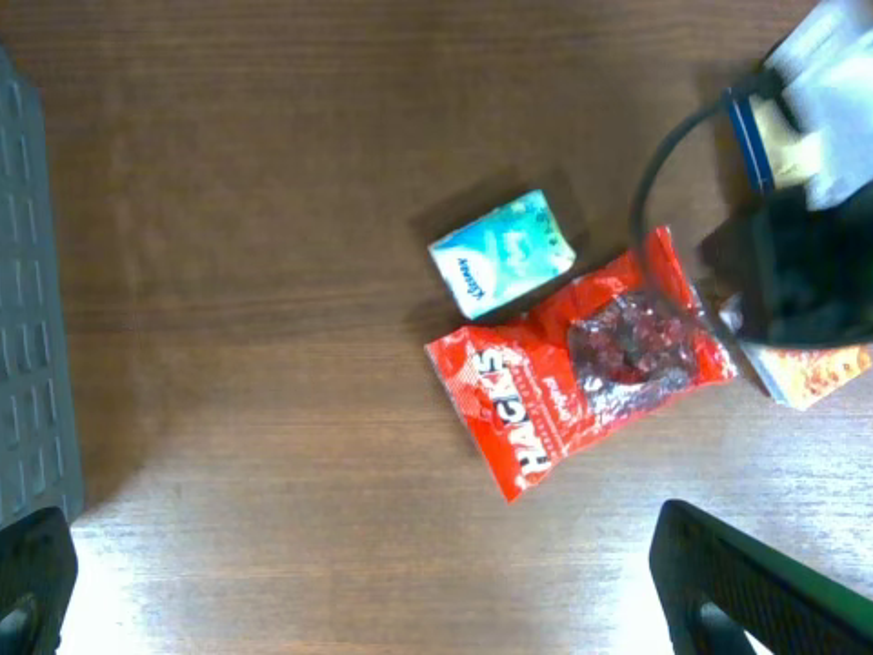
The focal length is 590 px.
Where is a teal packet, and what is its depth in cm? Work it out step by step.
Position in the image: (504, 255)
Edges: (448, 284), (557, 226)
Apparent size = √((557 - 448)² + (284 - 226)²) = 123 px
Physical size ≈ 7.4 cm
Distance = focal length · physical size / apparent size = 590 · 7.4 / 123 = 35.5 cm
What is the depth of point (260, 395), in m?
0.401
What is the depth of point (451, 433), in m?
0.399
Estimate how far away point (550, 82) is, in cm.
37.1
